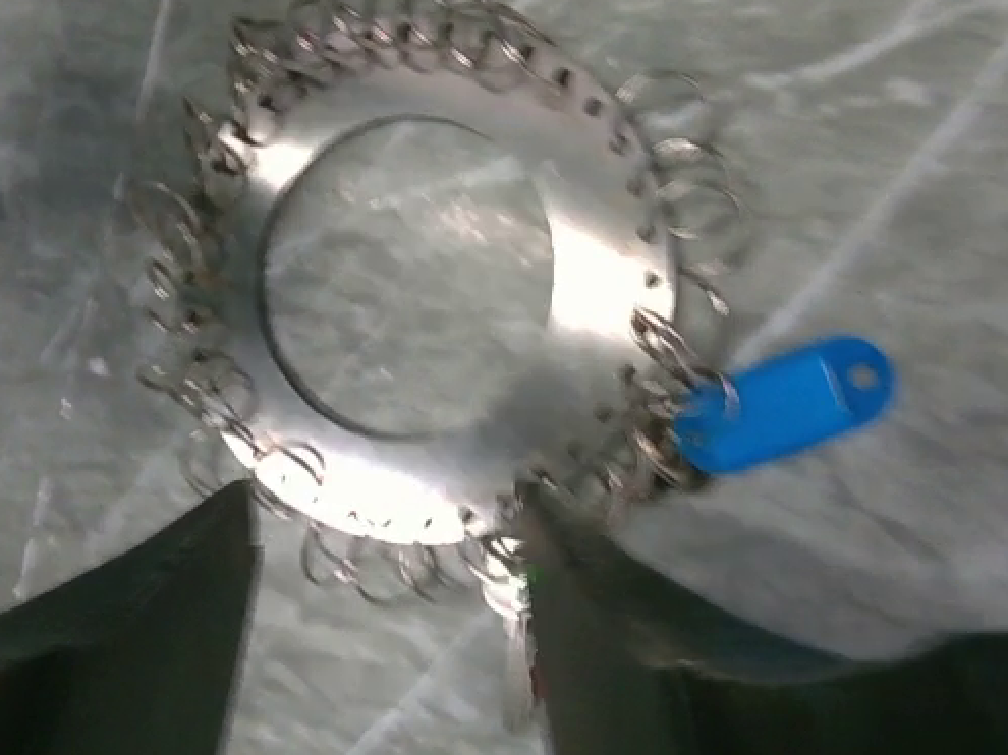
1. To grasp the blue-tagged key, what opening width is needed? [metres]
Width-wise, the blue-tagged key comes in at 0.022 m.
